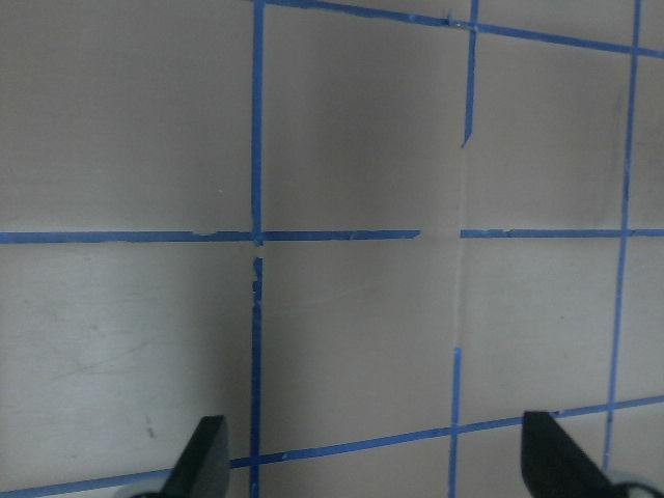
**Question:** How far away from the viewer does the spot at pixel column 271, row 221 sit? Use cm. Reply in plain English.
**Answer:** Looking through the camera, the spot at pixel column 271, row 221 is about 49.6 centimetres away.

**Question:** Quick one: depth of the spot at pixel column 103, row 36? Use cm. Reply in plain English.
**Answer:** The picture puts the spot at pixel column 103, row 36 at a depth of 43.7 centimetres.

**Question:** Depth to the spot at pixel column 129, row 323, please. Use cm. Reply in plain English.
**Answer:** Along the camera's viewing axis, the spot at pixel column 129, row 323 is 46.2 centimetres out.

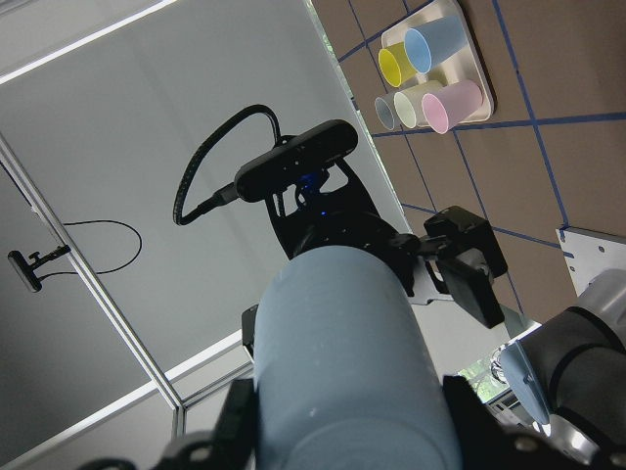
**Question:** How far away from the viewer does the spot at pixel column 67, row 163 sit? Use cm. Reply in plain English.
**Answer:** Looking through the camera, the spot at pixel column 67, row 163 is about 207.5 centimetres away.

**Question:** Quick one: depth of the spot at pixel column 100, row 27? Use cm. Reply in plain English.
**Answer:** The picture puts the spot at pixel column 100, row 27 at a depth of 197.0 centimetres.

**Question:** Depth to the spot at pixel column 304, row 280, please. Use cm. Reply in plain English.
**Answer:** Along the camera's viewing axis, the spot at pixel column 304, row 280 is 16.5 centimetres out.

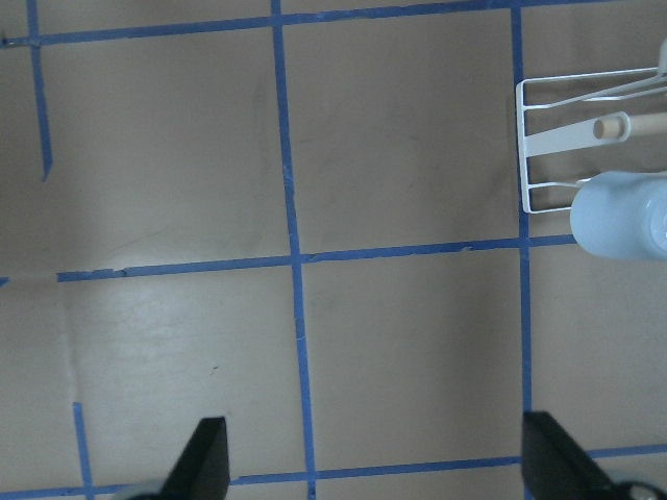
**Question:** How far away from the viewer does the spot at pixel column 444, row 68 sit? Use cm. Reply in plain English.
**Answer:** Looking through the camera, the spot at pixel column 444, row 68 is about 48.3 centimetres away.

**Question:** Quick one: depth of the spot at pixel column 38, row 232? Use cm. Reply in plain English.
**Answer:** The picture puts the spot at pixel column 38, row 232 at a depth of 50.0 centimetres.

**Question:** Depth to the spot at pixel column 494, row 18, please. Use cm. Reply in plain English.
**Answer:** Along the camera's viewing axis, the spot at pixel column 494, row 18 is 47.9 centimetres out.

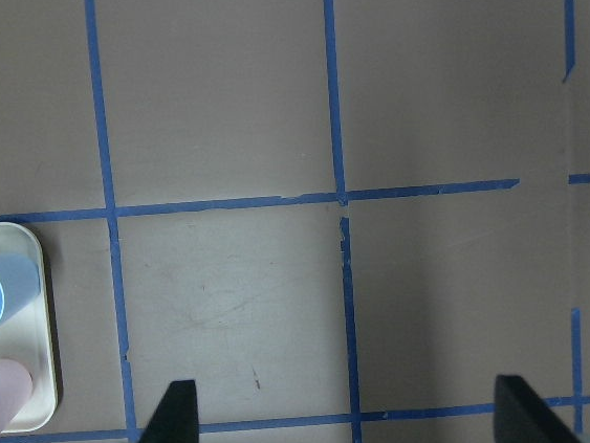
**Question:** How far away from the viewer does the spot at pixel column 328, row 8 sit? Use cm. Reply in plain English.
**Answer:** Looking through the camera, the spot at pixel column 328, row 8 is about 48.6 centimetres away.

**Question:** Quick one: depth of the spot at pixel column 250, row 442? Use cm. Reply in plain English.
**Answer:** The picture puts the spot at pixel column 250, row 442 at a depth of 53.0 centimetres.

**Question:** Depth to the spot at pixel column 46, row 0, please. Use cm. Reply in plain English.
**Answer:** Along the camera's viewing axis, the spot at pixel column 46, row 0 is 48.9 centimetres out.

